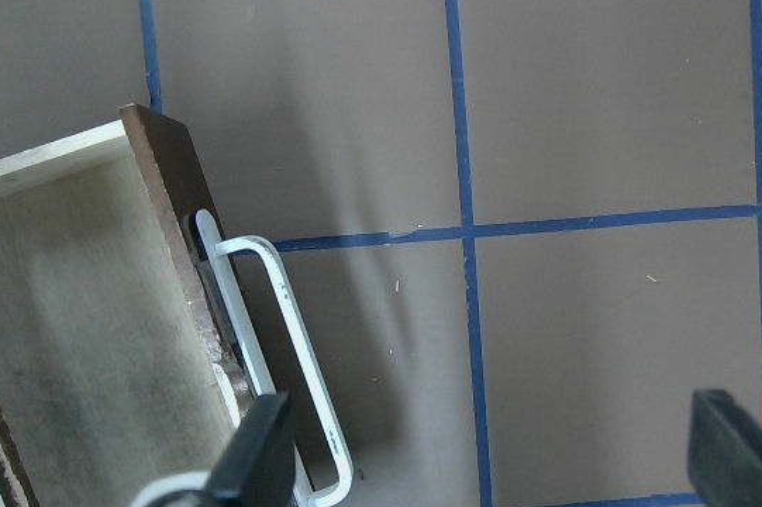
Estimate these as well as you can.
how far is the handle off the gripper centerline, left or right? Approximately 9 centimetres to the left.
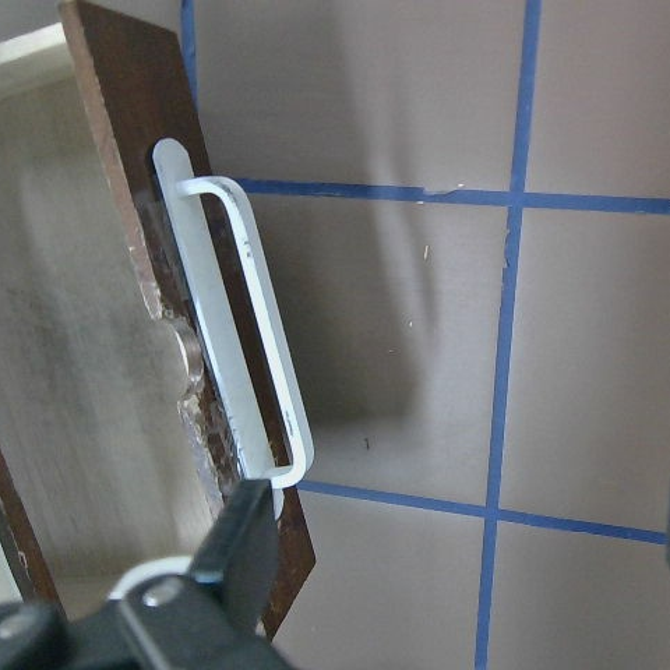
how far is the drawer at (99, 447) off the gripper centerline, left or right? Approximately 22 centimetres to the left.
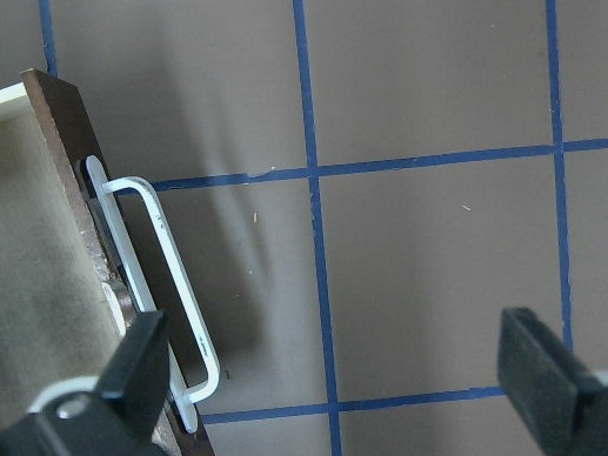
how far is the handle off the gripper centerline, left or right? Approximately 9 centimetres to the left.
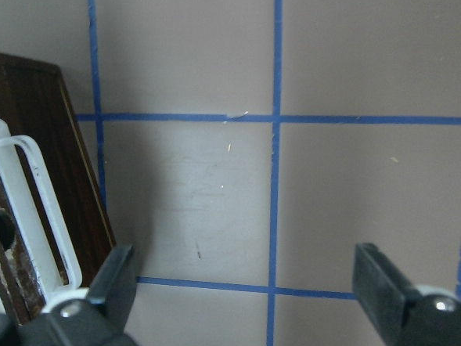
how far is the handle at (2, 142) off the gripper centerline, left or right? Approximately 22 centimetres to the left.
